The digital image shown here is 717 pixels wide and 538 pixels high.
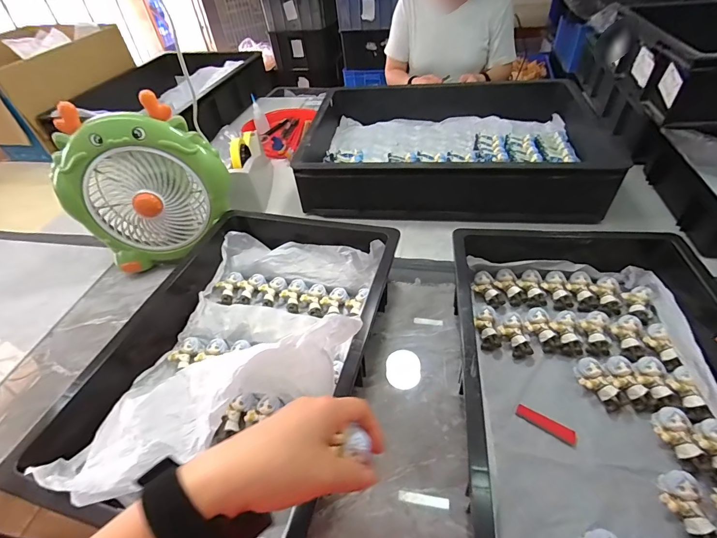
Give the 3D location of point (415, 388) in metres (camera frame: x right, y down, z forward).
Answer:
(0.075, 0.156, 0.474)

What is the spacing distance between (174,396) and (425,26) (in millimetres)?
1195

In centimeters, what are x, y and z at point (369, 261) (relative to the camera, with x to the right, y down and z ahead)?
(1.7, -1.1, 58.0)

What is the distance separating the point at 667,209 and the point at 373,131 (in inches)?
24.18

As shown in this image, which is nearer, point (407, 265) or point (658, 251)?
point (658, 251)

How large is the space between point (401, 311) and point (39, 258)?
2.307 feet

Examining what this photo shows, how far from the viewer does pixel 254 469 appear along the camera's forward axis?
20.1cm

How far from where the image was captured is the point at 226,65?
117.2 centimetres

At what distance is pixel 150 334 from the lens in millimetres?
529

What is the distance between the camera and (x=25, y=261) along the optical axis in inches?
27.20

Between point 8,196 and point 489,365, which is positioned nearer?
point 489,365

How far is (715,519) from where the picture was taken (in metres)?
0.328

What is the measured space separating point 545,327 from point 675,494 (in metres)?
0.202

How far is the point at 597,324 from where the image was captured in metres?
0.473

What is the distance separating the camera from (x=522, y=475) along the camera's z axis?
376 mm

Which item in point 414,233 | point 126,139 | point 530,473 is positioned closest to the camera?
point 530,473

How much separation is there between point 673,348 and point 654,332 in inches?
1.12

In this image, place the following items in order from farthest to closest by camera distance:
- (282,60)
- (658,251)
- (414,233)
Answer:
1. (282,60)
2. (414,233)
3. (658,251)

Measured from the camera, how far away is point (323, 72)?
216.0 centimetres

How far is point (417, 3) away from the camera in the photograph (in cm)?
107.6

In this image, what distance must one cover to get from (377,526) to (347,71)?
7.214ft

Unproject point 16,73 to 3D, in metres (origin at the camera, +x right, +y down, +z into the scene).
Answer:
(-0.851, -0.487, 0.898)

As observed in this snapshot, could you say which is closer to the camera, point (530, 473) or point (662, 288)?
point (530, 473)
